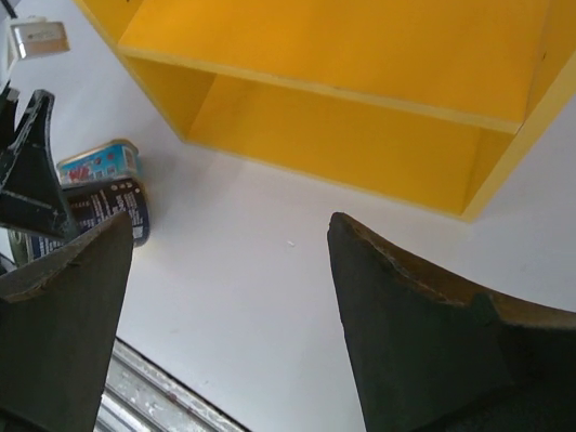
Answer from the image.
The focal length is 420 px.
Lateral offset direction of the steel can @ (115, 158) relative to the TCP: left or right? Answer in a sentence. The steel can @ (115, 158) lies to the gripper's left.
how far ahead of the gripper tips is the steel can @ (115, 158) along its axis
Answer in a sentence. The approach depth from the fingertips to the steel can @ (115, 158) is about 24.7cm.
